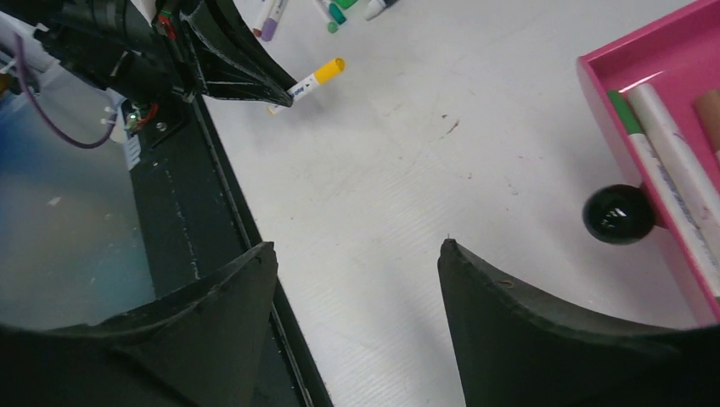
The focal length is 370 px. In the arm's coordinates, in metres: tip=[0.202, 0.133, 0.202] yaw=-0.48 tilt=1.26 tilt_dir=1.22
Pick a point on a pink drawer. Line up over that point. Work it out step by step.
Pink drawer: pixel (666, 55)
Spot straight below the gripper: (438, 297)
Error right in the picture ≈ 0.151 m
Error up in the picture ≈ 0.109 m
Picture right, in the arm's axes = (cos(yaw), sin(yaw)) = (cos(-0.48), sin(-0.48)) = (0.887, -0.462)
Picture up, in the arm's axes = (-sin(yaw), cos(yaw)) = (0.462, 0.887)
Move = error right × picture right + error up × picture up = 0.151 × (0.887, -0.462) + 0.109 × (0.462, 0.887) = (0.184, 0.027) m
New position = tip + move = (0.202, 0.133) + (0.184, 0.027) = (0.386, 0.160) m
Distance to move = √(0.184² + 0.027²) = 0.186 m
Lined up already (within 0.02 m)? 0.186 ≥ 0.02, so no
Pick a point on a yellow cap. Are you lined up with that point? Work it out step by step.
Yellow cap: pixel (334, 67)
Spot straight below the gripper: (438, 297)
Error right in the picture ≈ -0.055 m
Error up in the picture ≈ 0.178 m
Picture right, in the arm's axes = (cos(yaw), sin(yaw)) = (cos(-0.48), sin(-0.48)) = (0.887, -0.462)
Picture up, in the arm's axes = (-sin(yaw), cos(yaw)) = (0.462, 0.887)
Move = error right × picture right + error up × picture up = -0.055 × (0.887, -0.462) + 0.178 × (0.462, 0.887) = (0.033, 0.183) m
New position = tip + move = (0.202, 0.133) + (0.033, 0.183) = (0.235, 0.316) m
Distance to move = √(0.033² + 0.183²) = 0.186 m
Lined up (within 0.02 m)? 0.186 ≥ 0.02, so no
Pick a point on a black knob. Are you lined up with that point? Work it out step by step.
Black knob: pixel (618, 214)
Spot straight below the gripper: (438, 297)
Error right in the picture ≈ 0.110 m
Error up in the picture ≈ 0.022 m
Picture right, in the arm's axes = (cos(yaw), sin(yaw)) = (cos(-0.48), sin(-0.48)) = (0.887, -0.462)
Picture up, in the arm's axes = (-sin(yaw), cos(yaw)) = (0.462, 0.887)
Move = error right × picture right + error up × picture up = 0.110 × (0.887, -0.462) + 0.022 × (0.462, 0.887) = (0.108, -0.031) m
New position = tip + move = (0.202, 0.133) + (0.108, -0.031) = (0.310, 0.102) m
Distance to move = √(0.108² + (-0.031)²) = 0.112 m
Lined up (within 0.02 m)? 0.112 ≥ 0.02, so no
